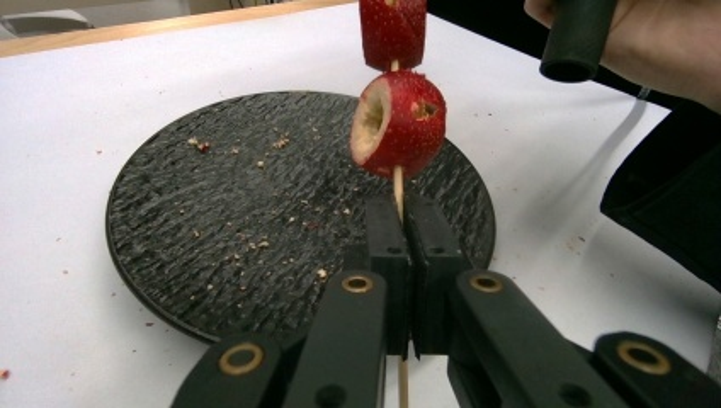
| point <400, 169> vs point <478, 303> nearer | point <478, 303> |
| estimated 3D distance, point <191, 303> to point <187, 235> | 4.4 cm |
| closer to viewer point <191, 303> vs point <504, 94> | point <191, 303> |
| point <410, 104> camera range | 8.9 cm |
| d(point <410, 104>, point <504, 94>) | 33.5 cm |
